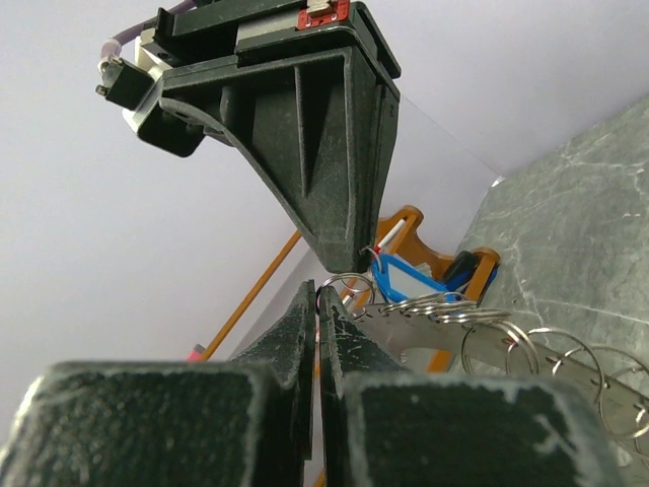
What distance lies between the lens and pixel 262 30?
149 millimetres

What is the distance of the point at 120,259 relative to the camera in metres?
0.654

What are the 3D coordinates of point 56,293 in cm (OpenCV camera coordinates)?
(-42.1, 7.5, 62.0)

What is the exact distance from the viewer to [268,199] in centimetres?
75.5

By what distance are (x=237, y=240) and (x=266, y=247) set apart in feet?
0.171

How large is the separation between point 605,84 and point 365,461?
0.845 metres

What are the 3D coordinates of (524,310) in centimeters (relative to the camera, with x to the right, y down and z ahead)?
(26.0, 8.4, 51.0)

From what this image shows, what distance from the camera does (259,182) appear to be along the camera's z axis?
2.486 feet

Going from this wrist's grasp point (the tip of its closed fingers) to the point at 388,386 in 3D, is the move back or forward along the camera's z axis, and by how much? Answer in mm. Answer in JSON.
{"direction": "back", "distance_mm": 115}

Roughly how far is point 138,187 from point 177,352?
0.292 meters

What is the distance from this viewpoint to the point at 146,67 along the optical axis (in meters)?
0.216

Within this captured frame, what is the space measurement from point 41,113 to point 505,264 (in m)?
0.812

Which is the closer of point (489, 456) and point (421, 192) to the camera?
point (489, 456)

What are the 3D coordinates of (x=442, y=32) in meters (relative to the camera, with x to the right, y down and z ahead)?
(0.227, -0.407, 0.752)

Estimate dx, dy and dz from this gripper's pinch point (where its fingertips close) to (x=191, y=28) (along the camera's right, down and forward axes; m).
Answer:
(-0.056, -0.108, 0.013)

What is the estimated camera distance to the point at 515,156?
87.8 cm

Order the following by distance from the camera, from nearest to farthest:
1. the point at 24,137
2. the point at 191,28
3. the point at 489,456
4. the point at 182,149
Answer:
1. the point at 489,456
2. the point at 191,28
3. the point at 182,149
4. the point at 24,137

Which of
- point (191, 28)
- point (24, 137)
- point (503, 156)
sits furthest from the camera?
point (503, 156)

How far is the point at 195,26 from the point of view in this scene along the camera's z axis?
6.35 inches

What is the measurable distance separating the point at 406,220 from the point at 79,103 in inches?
23.76

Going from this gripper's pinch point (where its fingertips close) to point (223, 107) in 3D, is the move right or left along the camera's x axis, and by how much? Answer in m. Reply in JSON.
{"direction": "left", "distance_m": 0.044}

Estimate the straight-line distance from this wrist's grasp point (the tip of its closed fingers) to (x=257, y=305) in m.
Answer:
0.579

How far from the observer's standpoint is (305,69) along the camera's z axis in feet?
0.485

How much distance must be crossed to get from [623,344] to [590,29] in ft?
1.719

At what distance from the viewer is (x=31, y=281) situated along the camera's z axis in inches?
24.17

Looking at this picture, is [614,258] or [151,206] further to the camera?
[151,206]

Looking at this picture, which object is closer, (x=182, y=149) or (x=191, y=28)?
(x=191, y=28)
